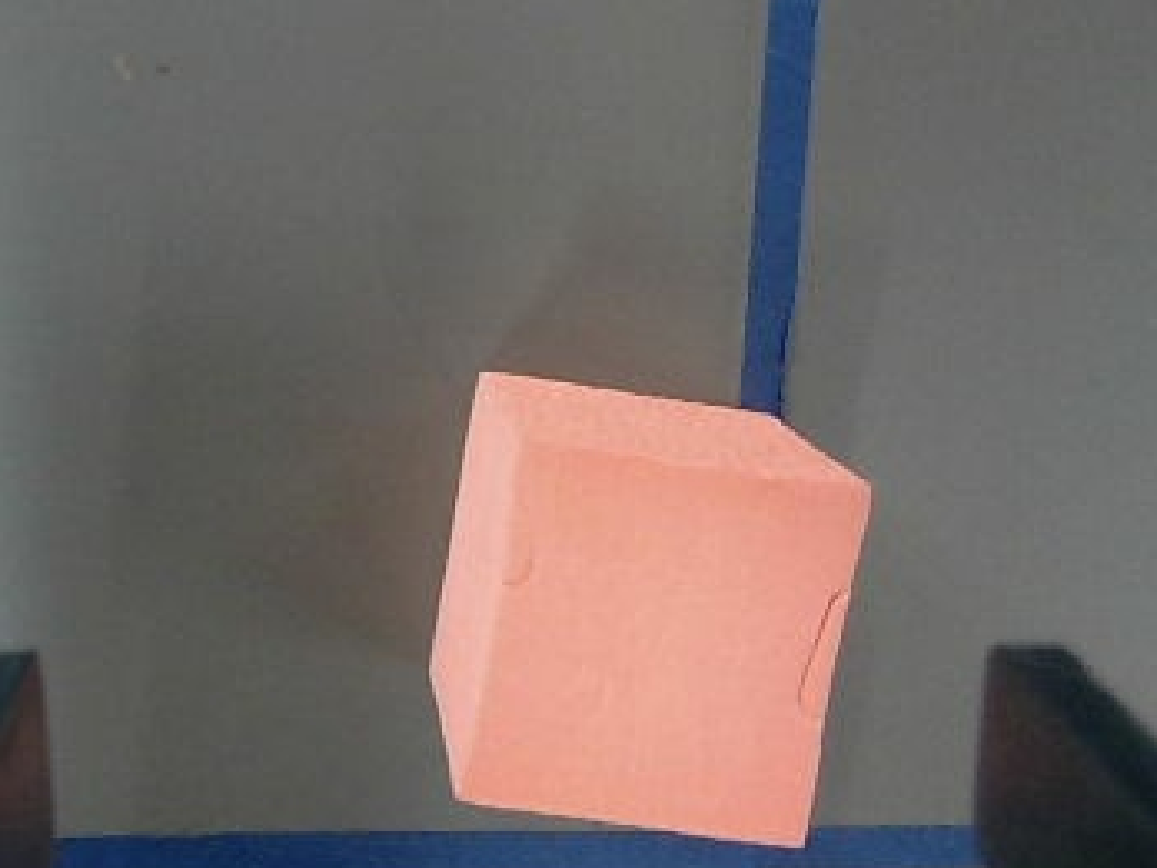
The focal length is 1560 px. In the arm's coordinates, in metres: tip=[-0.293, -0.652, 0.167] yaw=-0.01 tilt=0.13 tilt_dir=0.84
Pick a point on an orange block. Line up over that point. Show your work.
Orange block: pixel (653, 553)
Spot straight below the gripper: (407, 430)
Error right in the image: about 0.036 m
Error up in the image: about -0.011 m
Image right, in the arm's axes = (cos(yaw), sin(yaw)) = (cos(-0.01), sin(-0.01)) = (1.000, -0.010)
Image up, in the arm's axes = (-sin(yaw), cos(yaw)) = (0.010, 1.000)
Move = error right * image right + error up * image up = 0.036 * (1.000, -0.010) + (-0.011) * (0.010, 1.000) = (0.036, -0.011) m
Target = tip + move = (-0.293, -0.652) + (0.036, -0.011) = (-0.257, -0.663) m
Distance to move = sqrt(0.036^2 + (-0.011)^2) = 0.038 m
Lined up before moving (within 0.02 m)? 0.038 >= 0.02, so no
